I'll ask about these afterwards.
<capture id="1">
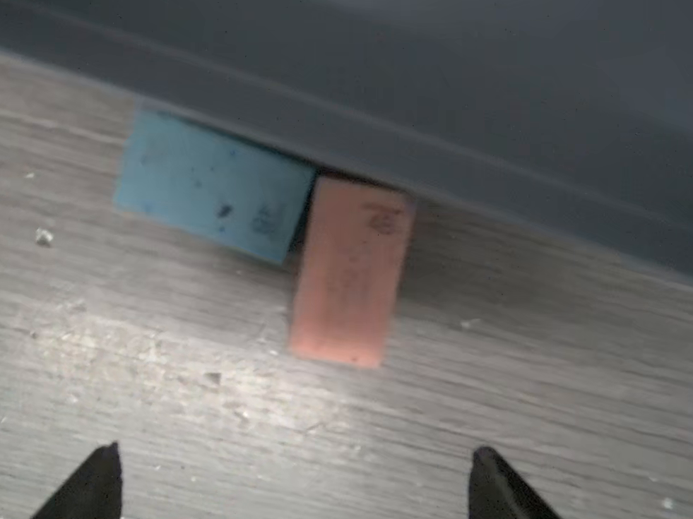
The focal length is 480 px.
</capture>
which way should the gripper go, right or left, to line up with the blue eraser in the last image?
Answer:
Left.
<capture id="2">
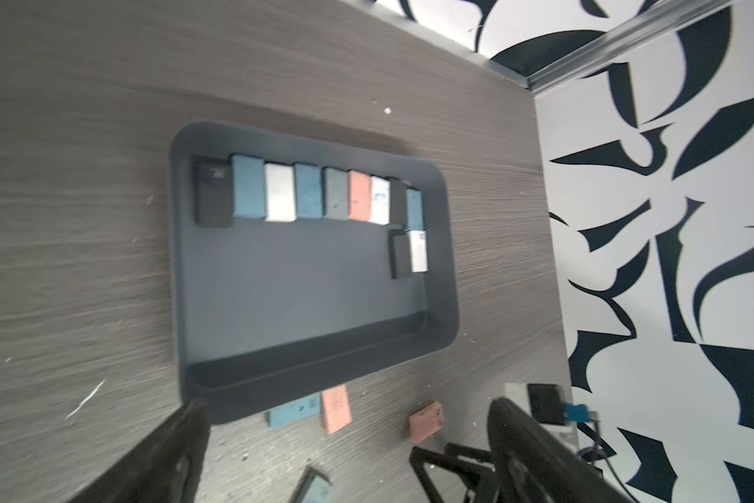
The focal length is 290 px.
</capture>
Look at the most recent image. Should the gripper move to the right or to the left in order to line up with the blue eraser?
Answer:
Left.
